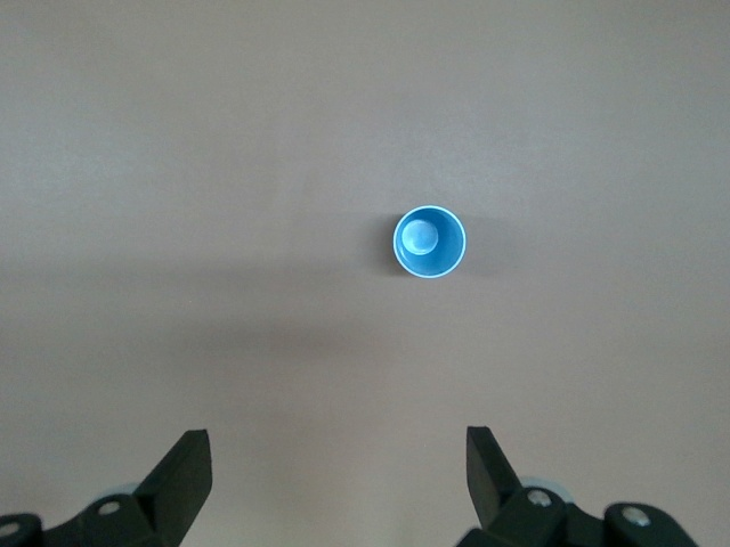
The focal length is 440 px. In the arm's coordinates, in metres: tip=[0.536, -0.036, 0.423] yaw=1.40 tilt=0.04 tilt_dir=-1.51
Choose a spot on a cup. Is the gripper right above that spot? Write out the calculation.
Cup: at (429, 236)
Spot straight below the gripper: (370, 279)
Gap right in the picture ≈ 0.077 m
Gap up in the picture ≈ 0.057 m
Picture right, in the arm's axes = (cos(yaw), sin(yaw)) = (cos(1.40), sin(1.40)) = (0.170, 0.985)
Picture up, in the arm's axes = (-sin(yaw), cos(yaw)) = (-0.985, 0.170)
Move = gap right * picture right + gap up * picture up = 0.077 * (0.170, 0.985) + 0.057 * (-0.985, 0.170) = (-0.043, 0.086) m
Goal = tip + move = (0.536, -0.036) + (-0.043, 0.086) = (0.493, 0.050) m
Length of the move = sqrt((-0.043)^2 + 0.086^2) = 0.096 m
Lined up (within 0.02 m)? 0.096 >= 0.02, so no
